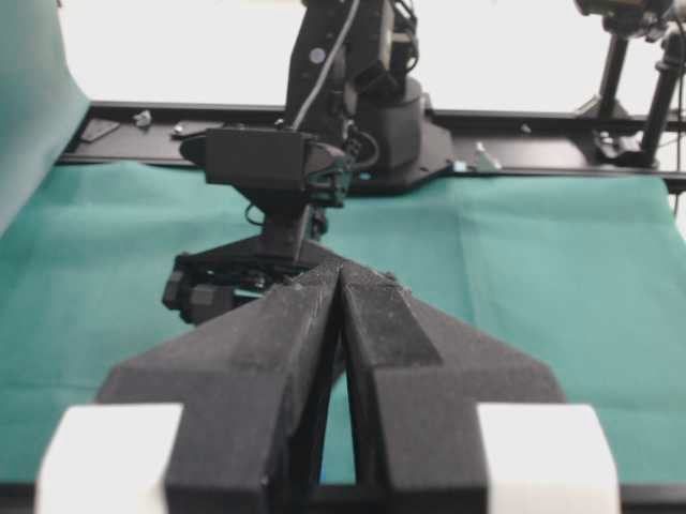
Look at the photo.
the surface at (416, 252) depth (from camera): 25.2in
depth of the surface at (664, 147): 32.3in
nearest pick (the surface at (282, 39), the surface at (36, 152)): the surface at (36, 152)
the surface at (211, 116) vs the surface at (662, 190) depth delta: 5.1in
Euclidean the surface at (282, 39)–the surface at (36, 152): 16.2in
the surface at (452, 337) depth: 2.9in
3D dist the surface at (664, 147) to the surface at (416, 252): 15.3in
